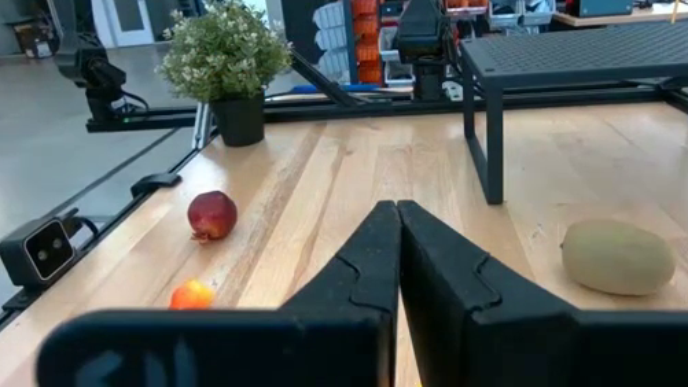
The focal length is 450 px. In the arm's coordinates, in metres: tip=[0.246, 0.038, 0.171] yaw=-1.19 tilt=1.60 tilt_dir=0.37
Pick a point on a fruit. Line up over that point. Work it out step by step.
Fruit: pixel (618, 261)
Where the gripper would land: below the image
Offset right in the image ≈ 0.163 m
Offset up in the image ≈ 0.167 m
Image right, in the arm's axes = (cos(yaw), sin(yaw)) = (cos(-1.19), sin(-1.19)) = (0.372, -0.928)
Image up, in the arm's axes = (-sin(yaw), cos(yaw)) = (0.928, 0.372)
Move = offset right × image right + offset up × image up = 0.163 × (0.372, -0.928) + 0.167 × (0.928, 0.372) = (0.216, -0.089) m
New position = tip + move = (0.246, 0.038) + (0.216, -0.089) = (0.462, -0.051) m
Length of the move = √(0.216² + (-0.089)²) = 0.234 m
Lined up already (within 0.02 m)? 0.234 ≥ 0.02, so no
